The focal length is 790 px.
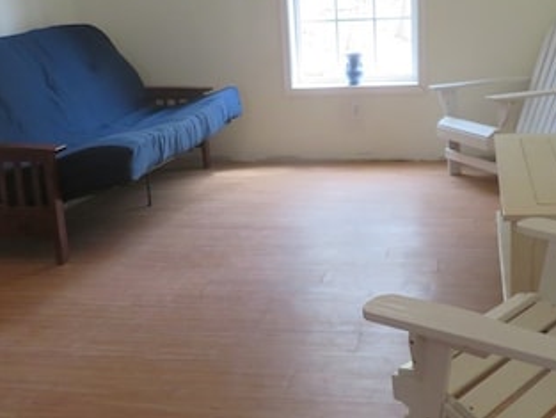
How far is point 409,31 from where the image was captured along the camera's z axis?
474cm

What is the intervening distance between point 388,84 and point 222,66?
41.2 inches

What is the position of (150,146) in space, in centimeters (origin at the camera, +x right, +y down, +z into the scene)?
(-56, -27, 349)

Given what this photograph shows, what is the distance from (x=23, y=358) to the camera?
2.43m

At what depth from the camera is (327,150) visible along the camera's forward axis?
4.95 m

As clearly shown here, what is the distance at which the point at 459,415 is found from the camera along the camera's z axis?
1345mm

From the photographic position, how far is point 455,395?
1400 mm

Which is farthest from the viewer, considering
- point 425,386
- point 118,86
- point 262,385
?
point 118,86

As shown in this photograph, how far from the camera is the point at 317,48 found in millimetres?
4949

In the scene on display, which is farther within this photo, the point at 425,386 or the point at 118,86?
the point at 118,86

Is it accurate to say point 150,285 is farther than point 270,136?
No

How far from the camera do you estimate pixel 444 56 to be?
15.1 feet

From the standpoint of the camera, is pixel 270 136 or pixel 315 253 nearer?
pixel 315 253

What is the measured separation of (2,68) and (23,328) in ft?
5.14

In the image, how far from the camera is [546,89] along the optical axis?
3932 mm

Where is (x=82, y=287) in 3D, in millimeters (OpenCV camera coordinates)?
(-730, 293, 3010)

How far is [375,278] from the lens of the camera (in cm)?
291

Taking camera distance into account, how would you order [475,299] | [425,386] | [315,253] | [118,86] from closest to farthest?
[425,386]
[475,299]
[315,253]
[118,86]

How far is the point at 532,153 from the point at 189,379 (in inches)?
55.7

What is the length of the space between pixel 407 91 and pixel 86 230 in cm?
209

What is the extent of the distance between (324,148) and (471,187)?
1.14 m

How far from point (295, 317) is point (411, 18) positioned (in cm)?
269

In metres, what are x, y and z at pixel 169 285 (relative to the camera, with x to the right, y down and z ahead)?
(-0.40, 0.28, 2.97)
